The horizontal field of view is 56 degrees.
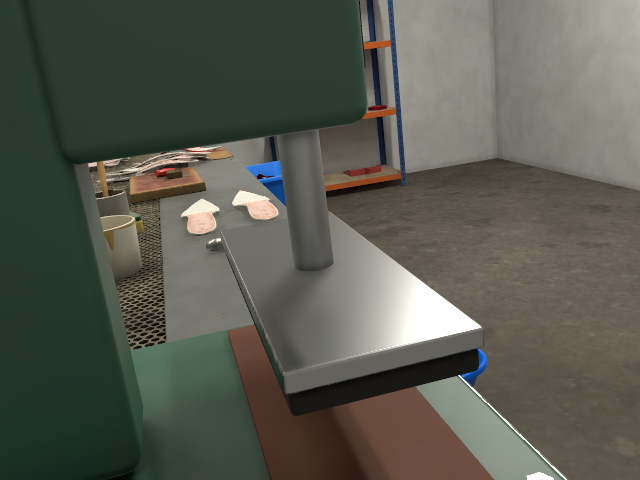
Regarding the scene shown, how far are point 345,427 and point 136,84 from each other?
0.252 meters

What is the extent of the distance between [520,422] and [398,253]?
1.478 m

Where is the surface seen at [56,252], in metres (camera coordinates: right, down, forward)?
(-0.147, 0.007, 0.336)

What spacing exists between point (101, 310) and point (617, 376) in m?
1.718

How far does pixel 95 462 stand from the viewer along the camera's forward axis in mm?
373

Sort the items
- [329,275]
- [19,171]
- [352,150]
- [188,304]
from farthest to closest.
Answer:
[352,150] → [188,304] → [329,275] → [19,171]

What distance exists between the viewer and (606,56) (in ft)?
11.946

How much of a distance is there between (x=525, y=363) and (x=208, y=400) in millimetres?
1579

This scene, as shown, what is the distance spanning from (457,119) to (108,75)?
4802 millimetres

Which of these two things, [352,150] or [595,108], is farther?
[352,150]

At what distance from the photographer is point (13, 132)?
12.42 inches

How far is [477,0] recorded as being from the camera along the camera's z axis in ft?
15.328

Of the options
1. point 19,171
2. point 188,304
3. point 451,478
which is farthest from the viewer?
point 188,304

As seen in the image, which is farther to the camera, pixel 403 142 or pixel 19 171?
pixel 403 142

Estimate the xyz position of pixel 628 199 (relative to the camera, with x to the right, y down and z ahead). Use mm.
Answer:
(1754, -230, 3426)

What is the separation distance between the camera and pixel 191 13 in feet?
1.061

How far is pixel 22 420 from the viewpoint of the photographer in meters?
0.355

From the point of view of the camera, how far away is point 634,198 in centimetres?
343.2

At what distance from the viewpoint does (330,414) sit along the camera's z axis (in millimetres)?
421

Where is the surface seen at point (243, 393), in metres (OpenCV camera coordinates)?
(-0.060, 0.120, 0.469)

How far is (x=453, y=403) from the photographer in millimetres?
423

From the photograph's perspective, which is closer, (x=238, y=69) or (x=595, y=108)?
(x=238, y=69)

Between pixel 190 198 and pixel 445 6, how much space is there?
3902 millimetres
